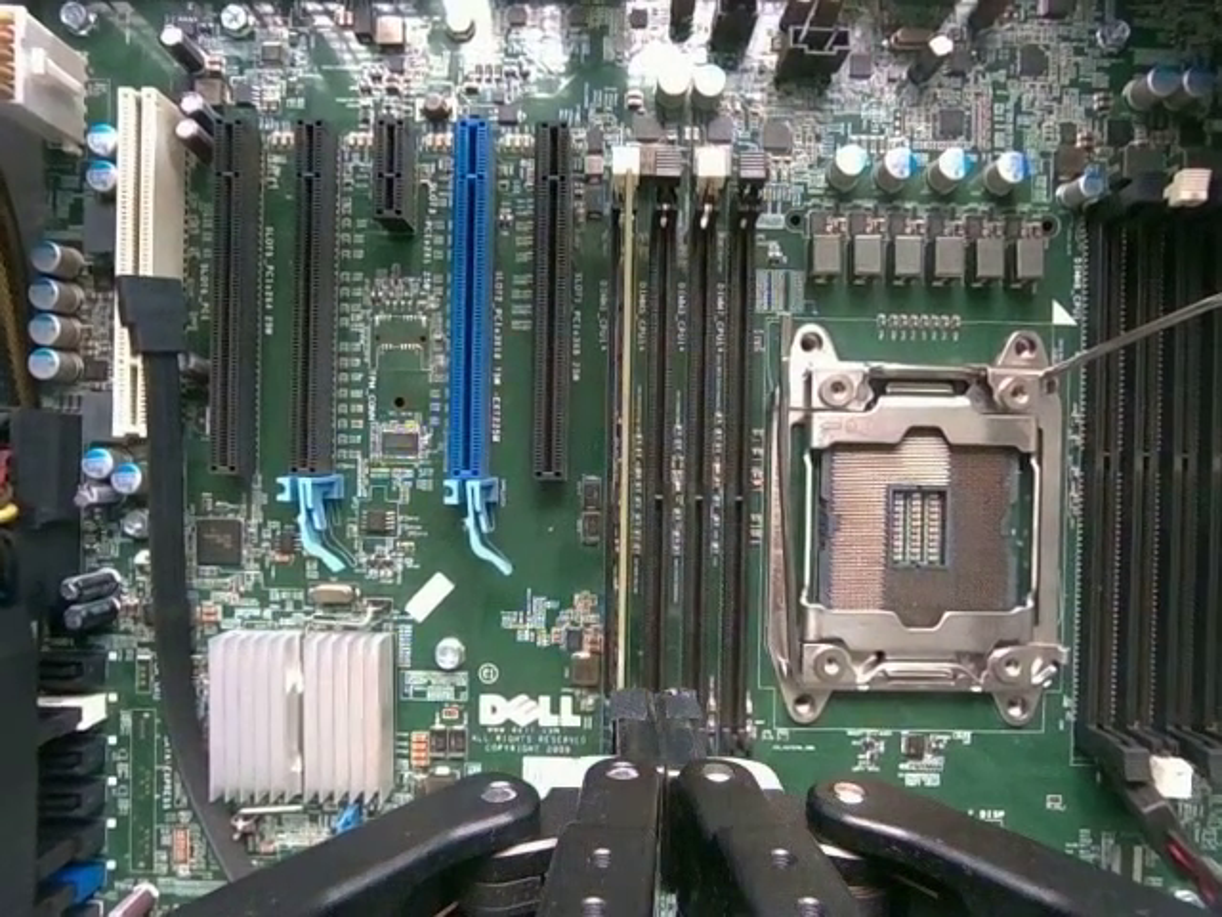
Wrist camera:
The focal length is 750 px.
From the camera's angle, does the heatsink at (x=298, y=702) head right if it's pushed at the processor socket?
yes
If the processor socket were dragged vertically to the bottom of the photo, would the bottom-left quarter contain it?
no
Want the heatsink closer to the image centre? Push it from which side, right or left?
left
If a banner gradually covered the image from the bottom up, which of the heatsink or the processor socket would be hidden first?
the heatsink
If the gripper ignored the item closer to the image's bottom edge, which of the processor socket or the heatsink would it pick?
the processor socket
